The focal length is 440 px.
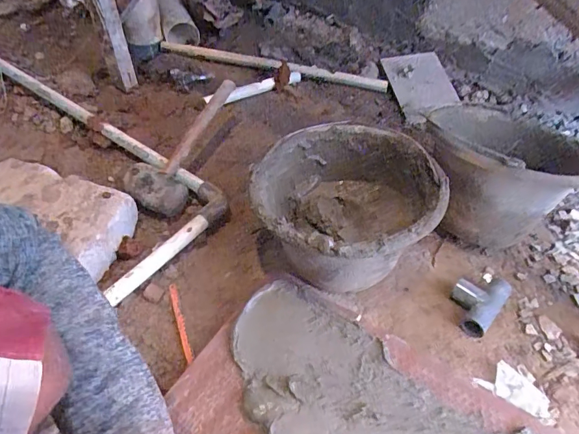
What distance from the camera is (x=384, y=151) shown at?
68.3 cm

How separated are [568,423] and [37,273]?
0.634 m

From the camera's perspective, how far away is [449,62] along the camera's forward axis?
1072 mm

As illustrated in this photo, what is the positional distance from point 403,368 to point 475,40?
802mm

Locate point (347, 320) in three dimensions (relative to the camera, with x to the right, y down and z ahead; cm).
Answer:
(8.2, 14.5, 61.1)

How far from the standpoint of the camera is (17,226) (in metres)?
0.315

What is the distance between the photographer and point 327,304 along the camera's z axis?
0.627 meters

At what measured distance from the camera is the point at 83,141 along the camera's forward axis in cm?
90.1

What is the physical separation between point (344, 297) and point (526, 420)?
269 mm

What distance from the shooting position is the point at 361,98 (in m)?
1.023

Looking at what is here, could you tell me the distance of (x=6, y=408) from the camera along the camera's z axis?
187mm

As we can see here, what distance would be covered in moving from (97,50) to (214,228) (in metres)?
0.598

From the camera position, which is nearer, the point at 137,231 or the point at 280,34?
the point at 137,231

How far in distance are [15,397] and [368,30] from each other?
117.8cm

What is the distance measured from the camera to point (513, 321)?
64.2 centimetres

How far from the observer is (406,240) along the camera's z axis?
0.521m

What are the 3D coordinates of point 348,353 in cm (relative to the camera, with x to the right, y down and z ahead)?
(7.9, 18.1, 58.0)

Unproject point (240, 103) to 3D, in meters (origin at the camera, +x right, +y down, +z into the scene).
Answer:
(-0.111, -0.256, 0.982)

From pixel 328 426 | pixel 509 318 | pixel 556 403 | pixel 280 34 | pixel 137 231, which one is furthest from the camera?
pixel 280 34

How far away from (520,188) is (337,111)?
507 mm

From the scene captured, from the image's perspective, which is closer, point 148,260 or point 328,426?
point 328,426

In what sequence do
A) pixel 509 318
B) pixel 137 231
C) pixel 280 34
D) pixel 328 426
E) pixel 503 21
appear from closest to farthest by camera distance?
pixel 328 426 → pixel 509 318 → pixel 137 231 → pixel 503 21 → pixel 280 34

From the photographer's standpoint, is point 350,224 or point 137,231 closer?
point 350,224
